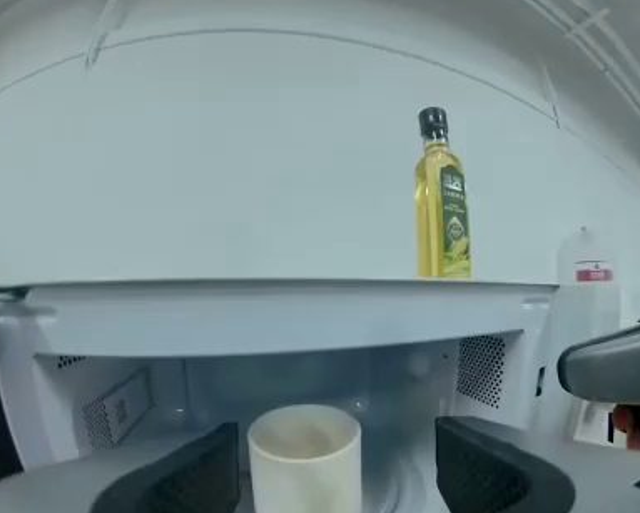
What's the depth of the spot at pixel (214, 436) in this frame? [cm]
6.5cm.
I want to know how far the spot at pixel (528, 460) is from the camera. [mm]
37mm.
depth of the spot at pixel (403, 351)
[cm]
27.5cm.
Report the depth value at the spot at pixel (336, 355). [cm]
36.2cm.
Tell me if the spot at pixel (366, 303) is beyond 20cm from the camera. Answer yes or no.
No.
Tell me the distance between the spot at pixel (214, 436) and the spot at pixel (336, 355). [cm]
31.7cm.
